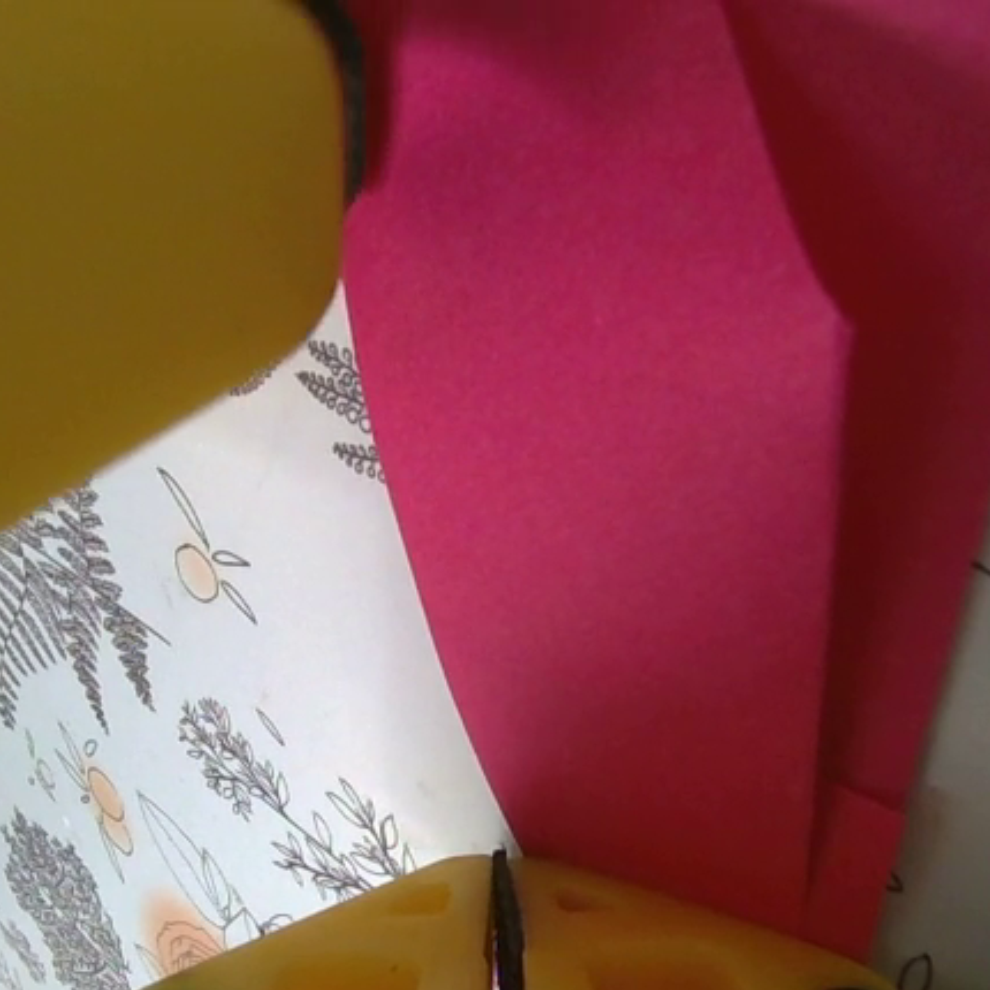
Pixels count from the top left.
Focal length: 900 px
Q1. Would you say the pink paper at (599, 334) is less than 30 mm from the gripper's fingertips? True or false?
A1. false

